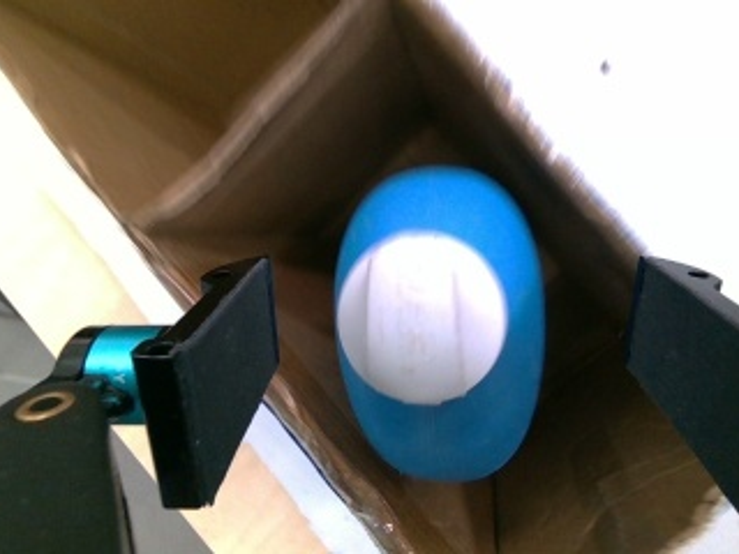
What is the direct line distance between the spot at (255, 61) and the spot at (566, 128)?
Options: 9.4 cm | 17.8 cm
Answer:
17.8 cm
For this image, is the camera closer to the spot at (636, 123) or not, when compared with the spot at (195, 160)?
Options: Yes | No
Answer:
No
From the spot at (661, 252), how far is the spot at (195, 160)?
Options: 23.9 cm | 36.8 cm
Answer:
23.9 cm
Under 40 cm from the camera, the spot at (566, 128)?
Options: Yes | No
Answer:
Yes
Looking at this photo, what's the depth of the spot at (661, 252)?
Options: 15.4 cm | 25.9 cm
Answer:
25.9 cm
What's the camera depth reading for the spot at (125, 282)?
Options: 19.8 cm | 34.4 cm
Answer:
34.4 cm
